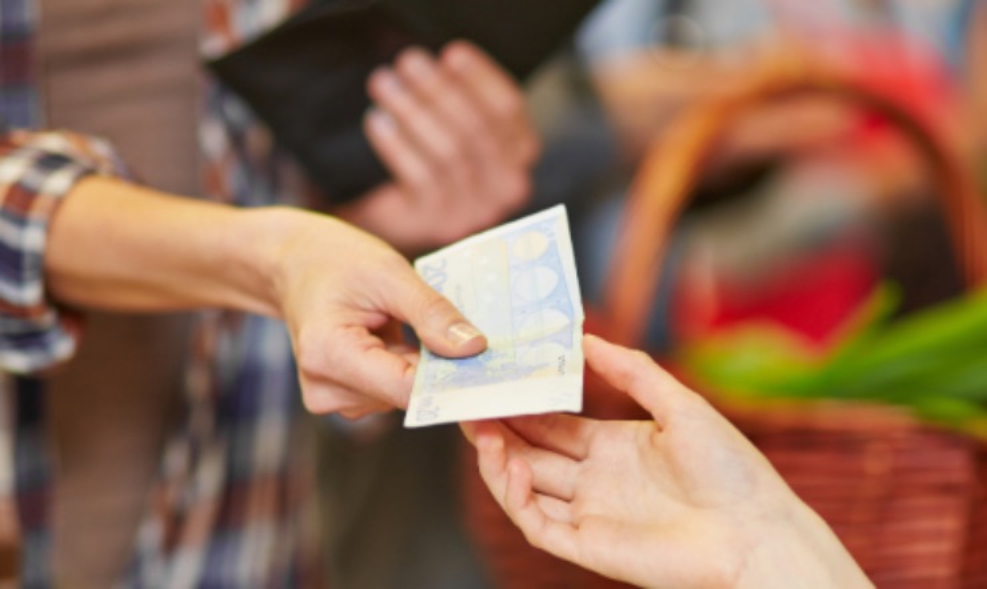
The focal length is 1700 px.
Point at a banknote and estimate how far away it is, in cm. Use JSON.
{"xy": [511, 323], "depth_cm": 94.7}
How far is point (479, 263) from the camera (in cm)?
97.0
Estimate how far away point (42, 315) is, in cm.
110.7
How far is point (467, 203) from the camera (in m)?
1.239
